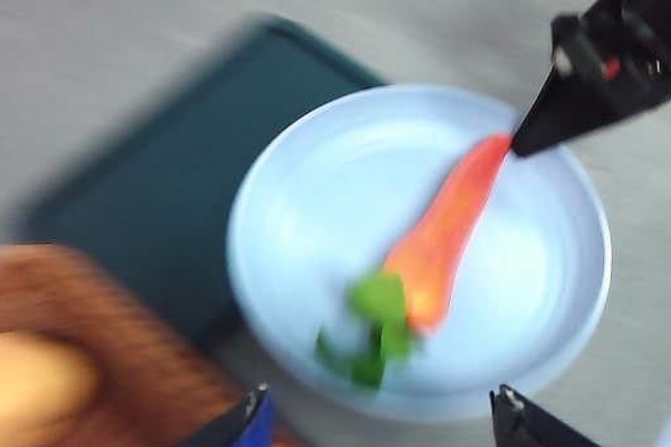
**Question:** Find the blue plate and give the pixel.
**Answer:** [338, 172]

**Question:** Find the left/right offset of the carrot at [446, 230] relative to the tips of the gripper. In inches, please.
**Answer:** 1.4 inches right.

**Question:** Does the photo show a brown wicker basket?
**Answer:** Yes.

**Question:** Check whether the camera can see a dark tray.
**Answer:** Yes.

